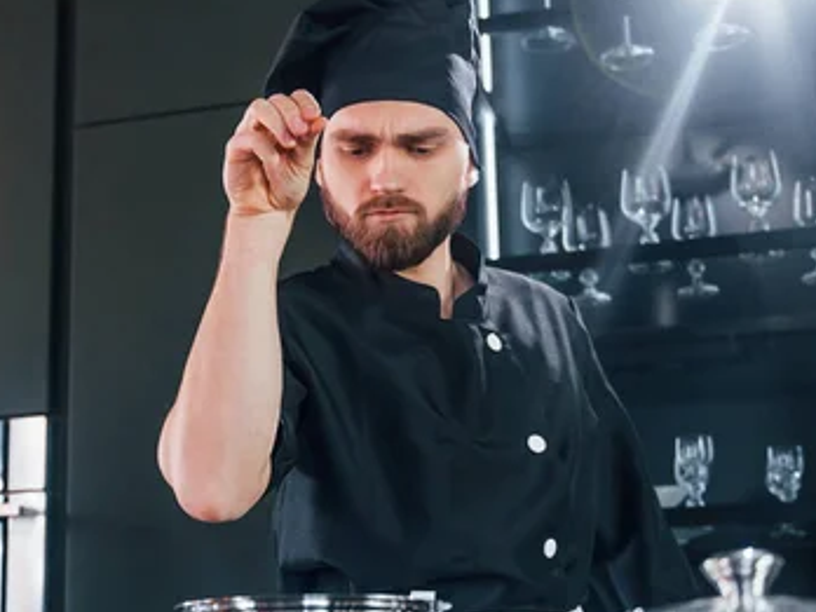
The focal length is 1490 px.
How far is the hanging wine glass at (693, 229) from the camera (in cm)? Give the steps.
Edge pixels: (692, 198), (696, 298)
Actual size ≈ 14.7 cm
Size in the image = sqrt((696 - 692)^2 + (298 - 198)^2) = 100 px
Distance = focal length * actual size / size in the image = 1490 * 14.7 / 100 = 219.0 cm
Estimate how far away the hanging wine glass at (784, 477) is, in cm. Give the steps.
Edge pixels: (783, 445), (783, 503)
Actual size ≈ 8.1 cm
Size in the image = 503 - 445 = 58 px
Distance = focal length * actual size / size in the image = 1490 * 8.1 / 58 = 208.1 cm
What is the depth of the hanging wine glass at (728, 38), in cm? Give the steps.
Edge pixels: (710, 44), (751, 30)
Actual size ≈ 6.3 cm
Size in the image = sqrt((751 - 710)^2 + (44 - 30)^2) = 43 px
Distance = focal length * actual size / size in the image = 1490 * 6.3 / 43 = 218.3 cm
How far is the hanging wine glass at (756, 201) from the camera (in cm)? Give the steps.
Edge pixels: (755, 152), (755, 260)
Actual size ≈ 15.5 cm
Size in the image = 260 - 152 = 108 px
Distance = focal length * actual size / size in the image = 1490 * 15.5 / 108 = 213.8 cm
